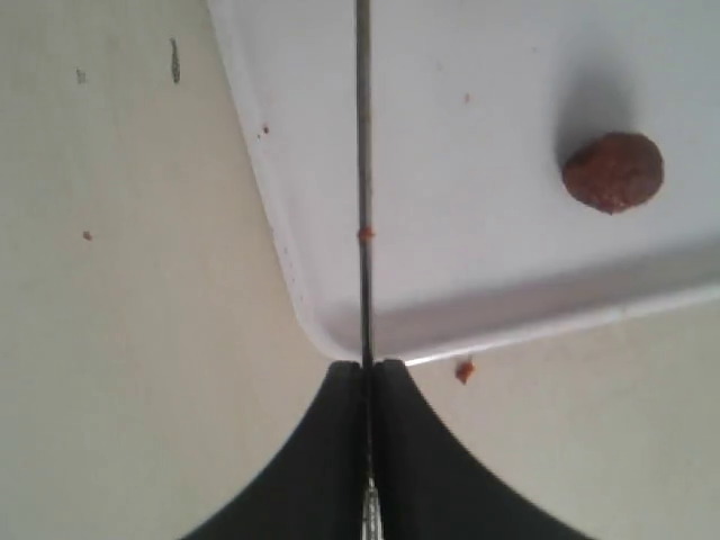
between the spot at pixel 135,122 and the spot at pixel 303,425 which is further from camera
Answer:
spot at pixel 135,122
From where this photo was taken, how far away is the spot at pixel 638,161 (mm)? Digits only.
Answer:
175
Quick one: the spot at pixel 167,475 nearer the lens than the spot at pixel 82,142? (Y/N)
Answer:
N
